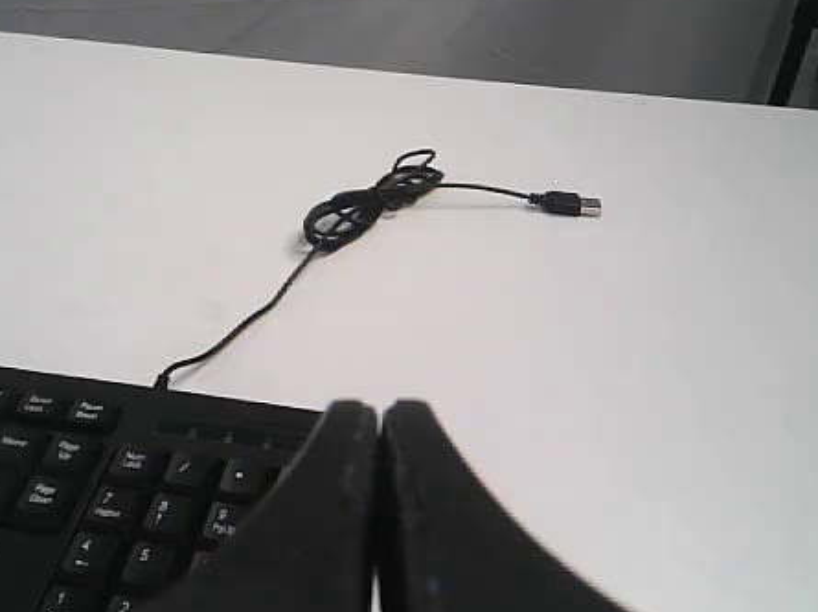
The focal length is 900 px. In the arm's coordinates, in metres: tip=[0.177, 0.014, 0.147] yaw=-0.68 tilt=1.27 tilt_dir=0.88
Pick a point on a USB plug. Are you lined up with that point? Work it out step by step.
USB plug: at (568, 203)
Where the gripper would land if it went straight down: below the picture
Gap right in the picture: about 0.127 m
Gap up in the picture: about 0.351 m
Picture right, in the arm's axes = (cos(yaw), sin(yaw)) = (cos(-0.68), sin(-0.68)) = (0.778, -0.629)
Picture up, in the arm's axes = (-sin(yaw), cos(yaw)) = (0.629, 0.778)
Move = gap right * picture right + gap up * picture up = 0.127 * (0.778, -0.629) + 0.351 * (0.629, 0.778) = (0.320, 0.193) m
Goal = tip + move = (0.177, 0.014) + (0.320, 0.193) = (0.497, 0.207) m
Length of the move = sqrt(0.320^2 + 0.193^2) = 0.374 m
Lined up (within 0.02 m)? 0.374 >= 0.02, so no
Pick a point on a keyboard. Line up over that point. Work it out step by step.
Keyboard: at (2, 519)
Where the gripper would land if it went straight down: below the picture
Gap right in the picture: about -0.109 m
Gap up in the picture: about 0.110 m
Picture right, in the arm's axes = (cos(yaw), sin(yaw)) = (cos(-0.68), sin(-0.68)) = (0.778, -0.629)
Picture up, in the arm's axes = (-sin(yaw), cos(yaw)) = (0.629, 0.778)
Move = gap right * picture right + gap up * picture up = -0.109 * (0.778, -0.629) + 0.110 * (0.629, 0.778) = (-0.016, 0.154) m
Goal = tip + move = (0.177, 0.014) + (-0.016, 0.154) = (0.161, 0.168) m
Length of the move = sqrt((-0.016)^2 + 0.154^2) = 0.155 m
Lined up before the move (within 0.02 m)? 0.155 >= 0.02, so no
